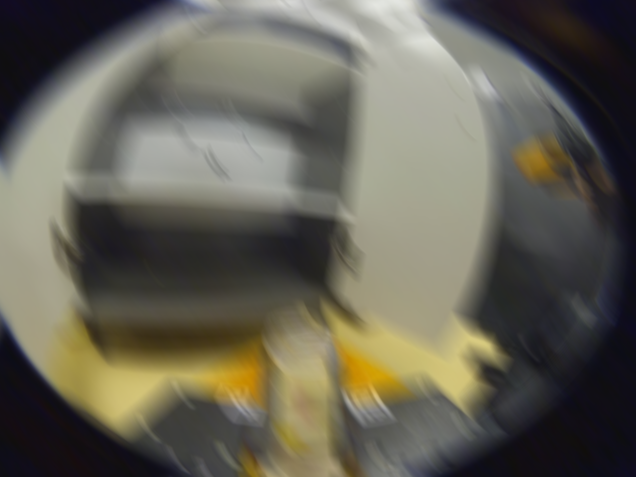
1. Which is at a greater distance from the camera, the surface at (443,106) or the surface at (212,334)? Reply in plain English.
Probably the surface at (212,334).
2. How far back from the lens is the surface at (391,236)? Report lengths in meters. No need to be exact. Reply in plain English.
About 0.32 m.
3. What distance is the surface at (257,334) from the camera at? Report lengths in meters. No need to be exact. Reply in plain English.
Its depth is about 0.43 m.
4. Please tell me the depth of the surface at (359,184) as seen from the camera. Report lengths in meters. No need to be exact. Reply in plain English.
0.38 m, roughly.
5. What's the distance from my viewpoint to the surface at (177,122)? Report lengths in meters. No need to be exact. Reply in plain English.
That's 0.38 m.
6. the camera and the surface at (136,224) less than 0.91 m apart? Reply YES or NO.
YES
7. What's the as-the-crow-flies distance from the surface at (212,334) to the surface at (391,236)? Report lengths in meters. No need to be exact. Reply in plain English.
Roughly 0.43 m.
